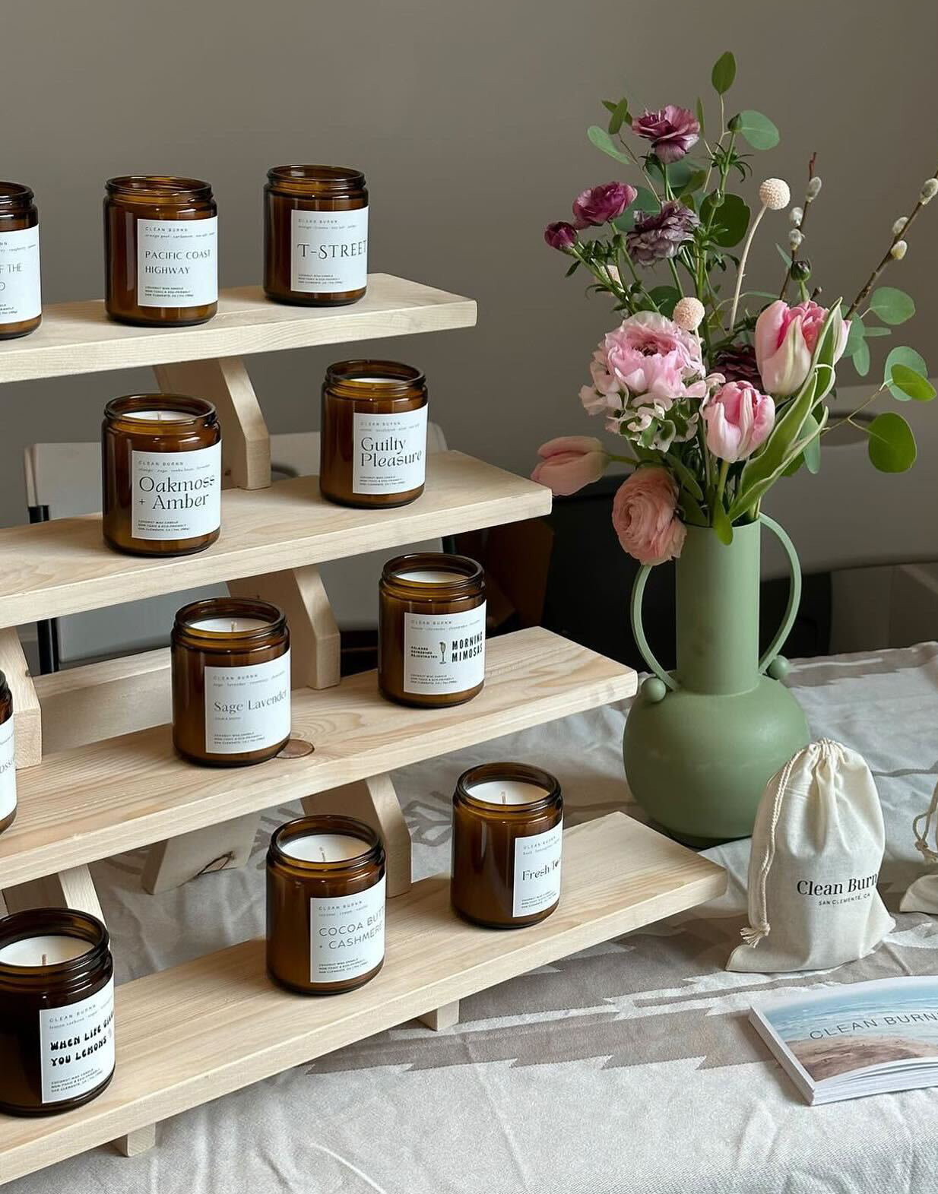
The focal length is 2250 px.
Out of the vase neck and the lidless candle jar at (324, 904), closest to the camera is the lidless candle jar.
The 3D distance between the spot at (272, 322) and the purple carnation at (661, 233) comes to 0.26m.
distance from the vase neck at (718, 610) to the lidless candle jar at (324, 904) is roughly 0.38m
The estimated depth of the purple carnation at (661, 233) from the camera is 1.39m.
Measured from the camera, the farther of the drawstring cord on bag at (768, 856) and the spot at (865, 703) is the spot at (865, 703).
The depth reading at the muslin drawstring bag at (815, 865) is 1.39m.
